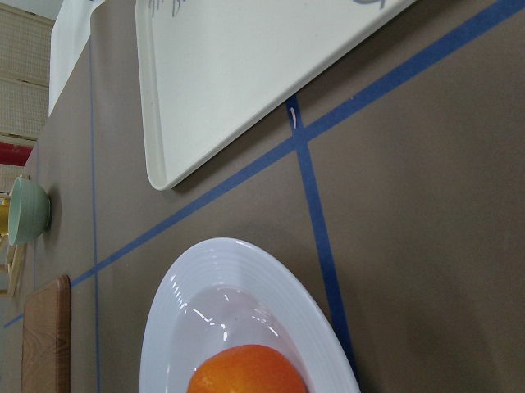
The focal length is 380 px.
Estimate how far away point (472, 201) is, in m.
0.162
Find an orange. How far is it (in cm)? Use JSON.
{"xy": [244, 368], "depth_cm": 20.1}
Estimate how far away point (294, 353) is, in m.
0.198
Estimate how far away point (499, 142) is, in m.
0.156
